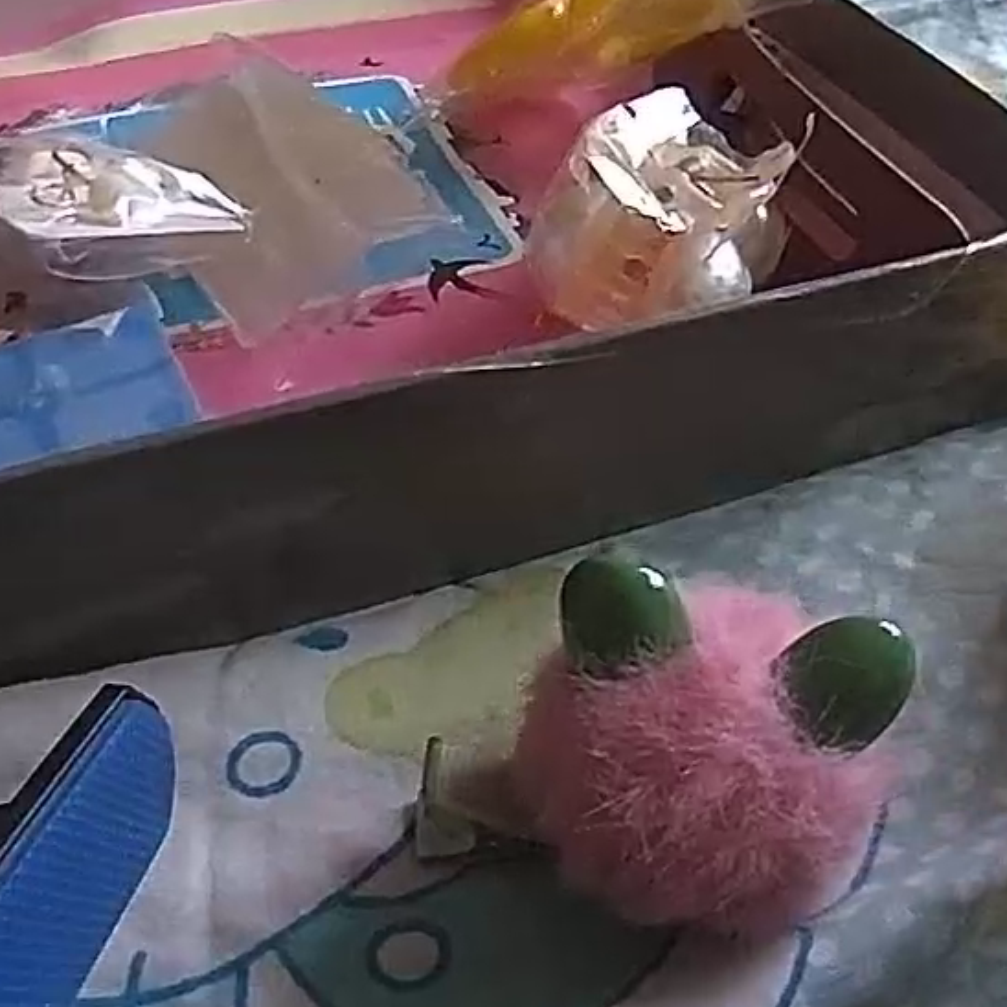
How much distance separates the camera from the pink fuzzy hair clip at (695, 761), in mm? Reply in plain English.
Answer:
The camera is separated from the pink fuzzy hair clip at (695, 761) by 101mm.
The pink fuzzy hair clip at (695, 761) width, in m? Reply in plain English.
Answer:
The real width of the pink fuzzy hair clip at (695, 761) is roughly 0.037m.
